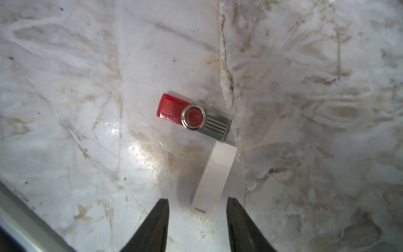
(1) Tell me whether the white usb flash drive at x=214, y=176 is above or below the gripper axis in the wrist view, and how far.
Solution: up: 0.3 in
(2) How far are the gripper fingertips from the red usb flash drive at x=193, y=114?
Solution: roughly 2.3 in
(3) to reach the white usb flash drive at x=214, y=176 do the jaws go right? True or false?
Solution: true
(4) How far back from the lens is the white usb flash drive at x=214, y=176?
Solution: roughly 4.2 in
